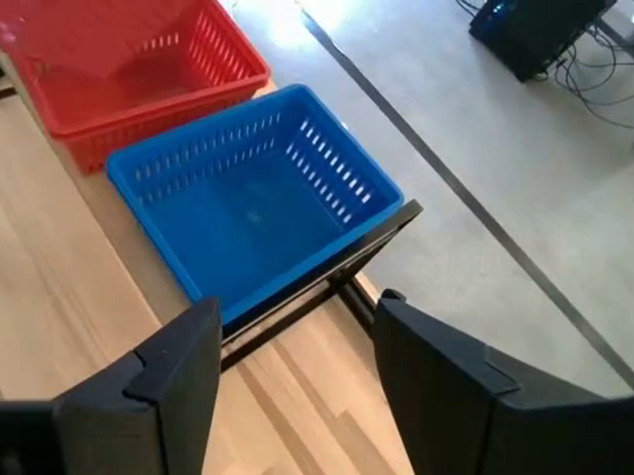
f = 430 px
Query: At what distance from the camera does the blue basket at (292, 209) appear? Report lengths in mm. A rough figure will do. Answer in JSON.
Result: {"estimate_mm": 336}
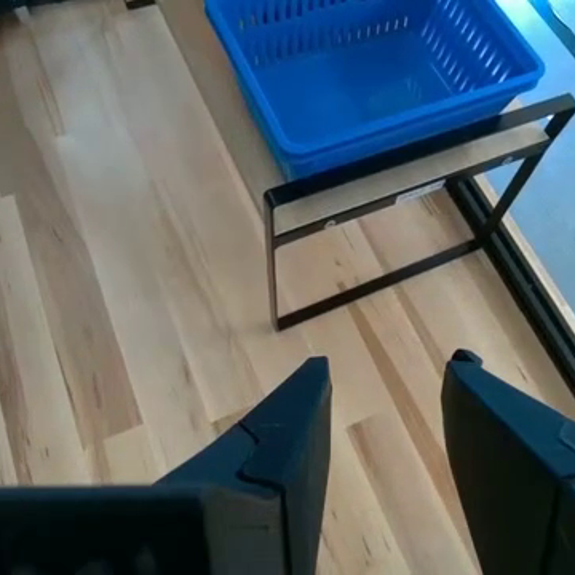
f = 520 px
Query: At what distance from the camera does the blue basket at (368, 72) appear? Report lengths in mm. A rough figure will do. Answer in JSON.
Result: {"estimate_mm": 341}
